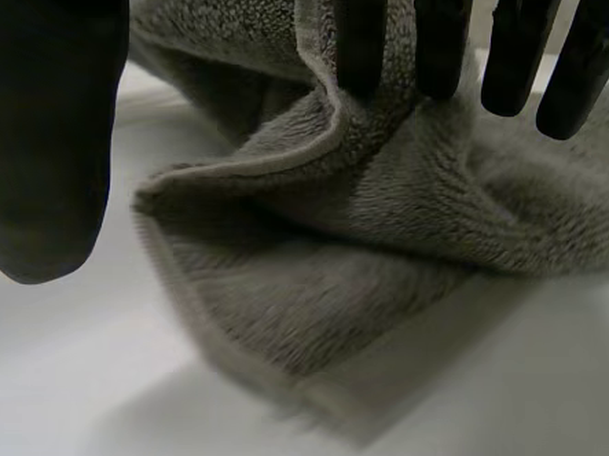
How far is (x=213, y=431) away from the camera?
5.78 inches

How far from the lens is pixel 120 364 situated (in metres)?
0.168

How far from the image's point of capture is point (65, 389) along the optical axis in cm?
16.1

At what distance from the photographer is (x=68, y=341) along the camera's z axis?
0.587 ft

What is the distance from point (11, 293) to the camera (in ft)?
0.668

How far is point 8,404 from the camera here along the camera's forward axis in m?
0.158
